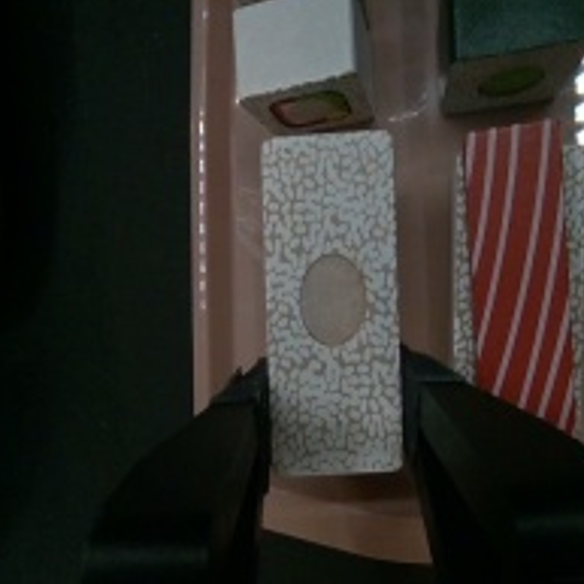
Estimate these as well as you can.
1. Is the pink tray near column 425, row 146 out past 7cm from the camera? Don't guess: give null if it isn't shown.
Yes
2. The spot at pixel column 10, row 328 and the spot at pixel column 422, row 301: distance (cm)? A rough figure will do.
Around 18cm
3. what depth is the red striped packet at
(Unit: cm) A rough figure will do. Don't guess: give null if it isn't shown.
Around 13cm
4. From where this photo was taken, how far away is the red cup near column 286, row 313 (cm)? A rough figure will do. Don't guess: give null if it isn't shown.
null
